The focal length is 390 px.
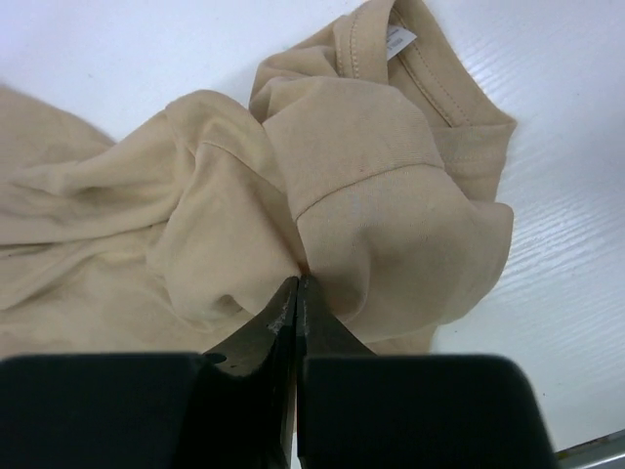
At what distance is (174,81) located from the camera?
0.799 ft

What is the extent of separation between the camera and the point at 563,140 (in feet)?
0.644

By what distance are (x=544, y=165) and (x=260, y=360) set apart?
19.2 cm

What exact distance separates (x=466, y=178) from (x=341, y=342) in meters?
0.134

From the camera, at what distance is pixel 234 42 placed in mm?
231

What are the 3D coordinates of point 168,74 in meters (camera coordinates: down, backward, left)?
(-0.103, -0.244, 0.093)

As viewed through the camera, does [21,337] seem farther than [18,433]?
Yes

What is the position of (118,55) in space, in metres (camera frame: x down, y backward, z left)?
(-0.119, -0.251, 0.128)

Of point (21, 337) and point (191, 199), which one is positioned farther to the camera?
point (21, 337)

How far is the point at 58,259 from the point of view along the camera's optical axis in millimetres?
247

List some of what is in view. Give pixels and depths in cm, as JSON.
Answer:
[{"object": "white-tagged collar", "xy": [400, 45], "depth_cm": 18.9}]

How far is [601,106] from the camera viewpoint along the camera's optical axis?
7.52 inches

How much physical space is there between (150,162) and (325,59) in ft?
0.338

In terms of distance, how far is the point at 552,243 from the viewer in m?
0.203

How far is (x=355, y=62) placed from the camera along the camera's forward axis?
179 millimetres

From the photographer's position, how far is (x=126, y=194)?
222 mm

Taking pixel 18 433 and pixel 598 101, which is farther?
pixel 598 101

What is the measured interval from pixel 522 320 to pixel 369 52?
162 millimetres
